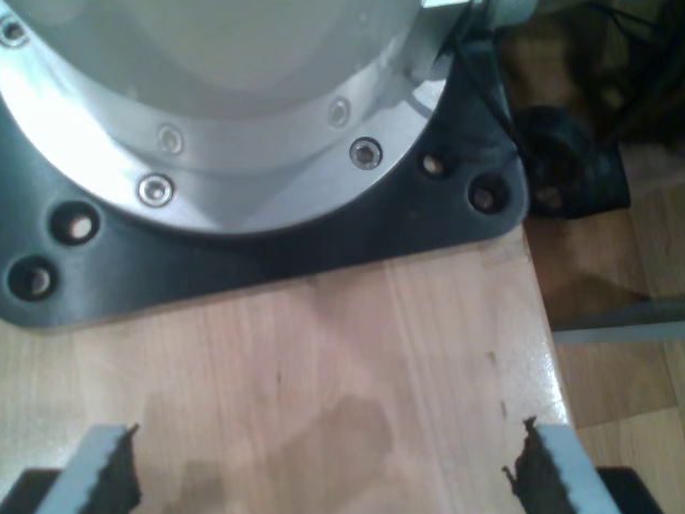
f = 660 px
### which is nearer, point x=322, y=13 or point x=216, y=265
Pretty sure it's point x=322, y=13.

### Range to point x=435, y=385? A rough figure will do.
7 in from the camera.

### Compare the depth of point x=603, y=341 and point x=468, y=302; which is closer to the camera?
Should be point x=468, y=302.

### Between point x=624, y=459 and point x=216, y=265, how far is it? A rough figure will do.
Straight line: 35 in.

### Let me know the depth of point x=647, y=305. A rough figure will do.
Somewhere near 36 in.

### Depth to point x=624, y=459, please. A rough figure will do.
Its depth is about 36 in.

